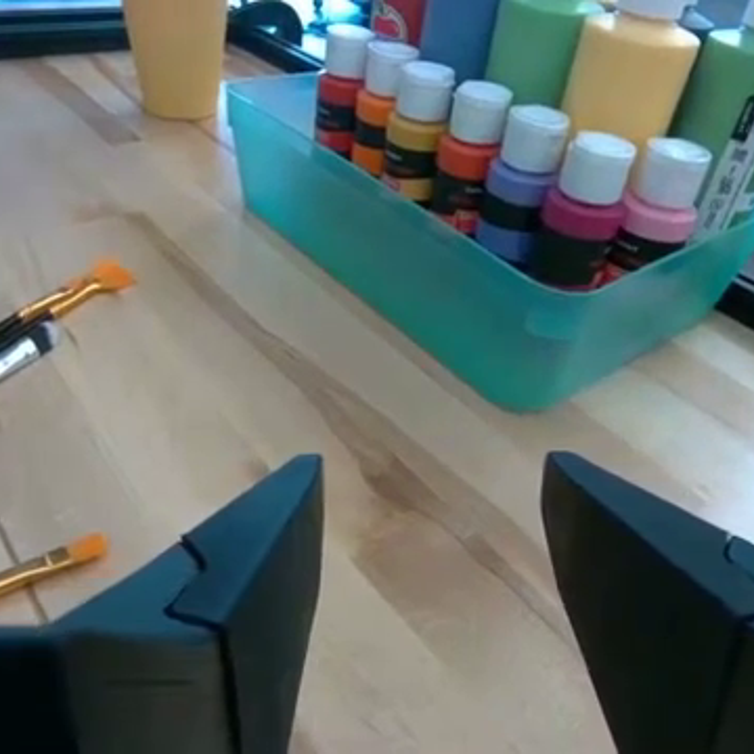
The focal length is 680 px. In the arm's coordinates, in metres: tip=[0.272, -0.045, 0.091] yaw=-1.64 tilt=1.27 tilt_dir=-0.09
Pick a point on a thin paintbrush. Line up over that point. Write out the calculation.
Thin paintbrush: at (86, 547)
Spot straight below the gripper: below the picture
Offset right in the picture: about -0.097 m
Offset up in the picture: about 0.059 m
Picture right, in the arm's axes = (cos(yaw), sin(yaw)) = (cos(-1.64), sin(-1.64)) = (-0.069, -0.998)
Picture up, in the arm's axes = (-sin(yaw), cos(yaw)) = (0.998, -0.069)
Move = offset right * picture right + offset up * picture up = -0.097 * (-0.069, -0.998) + 0.059 * (0.998, -0.069) = (0.066, 0.093) m
Target = tip + move = (0.272, -0.045) + (0.066, 0.093) = (0.338, 0.048) m
Distance to move = sqrt(0.066^2 + 0.093^2) = 0.114 m
Lined up before the move (within 0.02 m)? 0.114 >= 0.02, so no
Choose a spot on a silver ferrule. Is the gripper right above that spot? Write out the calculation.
Silver ferrule: at (21, 355)
Spot straight below the gripper: below the picture
Offset right in the picture: about -0.153 m
Offset up in the picture: about 0.149 m
Picture right, in the arm's axes = (cos(yaw), sin(yaw)) = (cos(-1.64), sin(-1.64)) = (-0.069, -0.998)
Picture up, in the arm's axes = (-sin(yaw), cos(yaw)) = (0.998, -0.069)
Move = offset right * picture right + offset up * picture up = -0.153 * (-0.069, -0.998) + 0.149 * (0.998, -0.069) = (0.159, 0.142) m
Target = tip + move = (0.272, -0.045) + (0.159, 0.142) = (0.431, 0.097) m
Distance to move = sqrt(0.159^2 + 0.142^2) = 0.213 m
Lined up (within 0.02 m)? 0.213 >= 0.02, so no
